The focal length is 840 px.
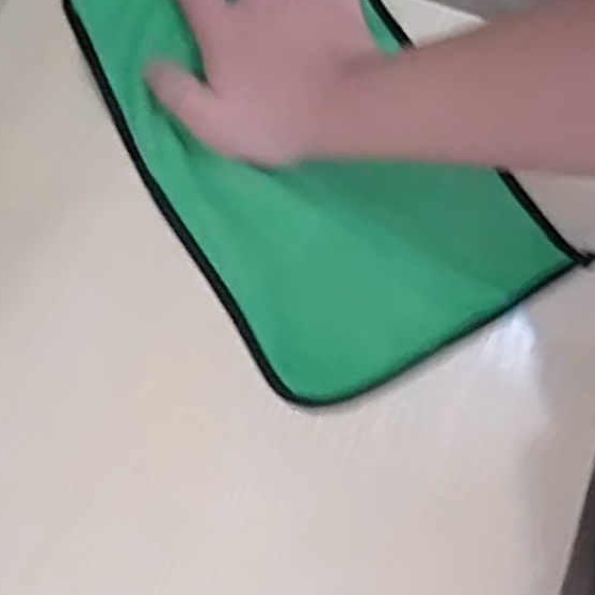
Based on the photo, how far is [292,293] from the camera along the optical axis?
453mm

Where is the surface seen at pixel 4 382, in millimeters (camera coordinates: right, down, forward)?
(-169, 49, 490)

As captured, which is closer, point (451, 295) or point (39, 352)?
point (451, 295)

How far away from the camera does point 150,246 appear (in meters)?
0.512

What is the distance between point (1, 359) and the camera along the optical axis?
1.617ft

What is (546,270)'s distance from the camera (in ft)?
1.481

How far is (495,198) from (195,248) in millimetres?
167

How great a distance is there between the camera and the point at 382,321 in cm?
45.1

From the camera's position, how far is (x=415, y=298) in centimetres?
45.2

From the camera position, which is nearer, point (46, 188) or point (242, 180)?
point (242, 180)

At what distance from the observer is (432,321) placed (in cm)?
44.9

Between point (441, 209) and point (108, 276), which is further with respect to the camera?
point (108, 276)

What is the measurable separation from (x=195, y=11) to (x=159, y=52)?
3.4cm

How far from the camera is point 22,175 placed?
0.508 metres

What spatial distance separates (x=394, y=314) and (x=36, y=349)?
21.2 cm

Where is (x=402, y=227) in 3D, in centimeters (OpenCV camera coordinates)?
(5.8, -3.8, 45.8)

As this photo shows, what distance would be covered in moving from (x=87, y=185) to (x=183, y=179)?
8.1 centimetres

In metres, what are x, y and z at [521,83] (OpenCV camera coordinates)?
(0.094, -0.089, 0.344)

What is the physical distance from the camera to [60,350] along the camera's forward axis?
0.500 m

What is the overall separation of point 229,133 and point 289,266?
0.259 ft

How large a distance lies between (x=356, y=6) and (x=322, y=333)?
190mm
